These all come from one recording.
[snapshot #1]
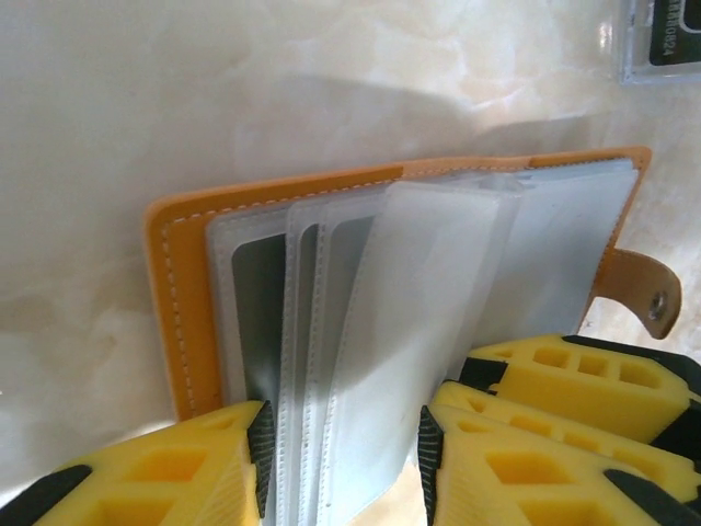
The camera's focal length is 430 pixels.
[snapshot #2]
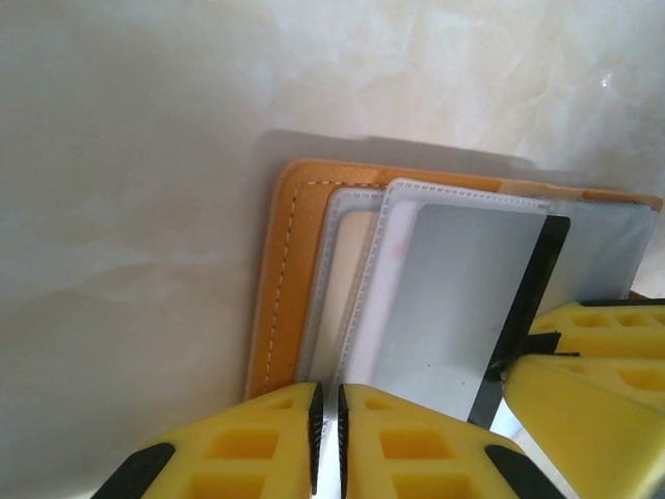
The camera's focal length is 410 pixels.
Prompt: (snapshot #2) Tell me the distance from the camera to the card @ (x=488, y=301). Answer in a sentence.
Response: That's 4.6 inches.

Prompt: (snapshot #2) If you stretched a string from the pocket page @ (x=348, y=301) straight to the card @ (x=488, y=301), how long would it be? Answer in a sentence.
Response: They're about 1.9 inches apart.

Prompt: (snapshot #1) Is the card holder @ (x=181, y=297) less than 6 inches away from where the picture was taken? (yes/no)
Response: yes

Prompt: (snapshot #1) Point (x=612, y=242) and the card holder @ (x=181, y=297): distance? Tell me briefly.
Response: 5.9 inches or so.

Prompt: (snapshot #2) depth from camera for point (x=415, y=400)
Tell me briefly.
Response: Somewhere near 4.7 inches.

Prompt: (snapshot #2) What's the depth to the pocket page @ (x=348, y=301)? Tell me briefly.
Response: Somewhere near 3.6 inches.

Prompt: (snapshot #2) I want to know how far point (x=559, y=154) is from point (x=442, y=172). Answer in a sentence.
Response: I'd say 1.9 inches.

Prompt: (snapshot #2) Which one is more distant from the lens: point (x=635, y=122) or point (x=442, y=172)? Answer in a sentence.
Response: It would be point (x=635, y=122).

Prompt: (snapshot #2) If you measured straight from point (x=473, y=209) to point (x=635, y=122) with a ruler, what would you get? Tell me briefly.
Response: Just about 3.3 inches.

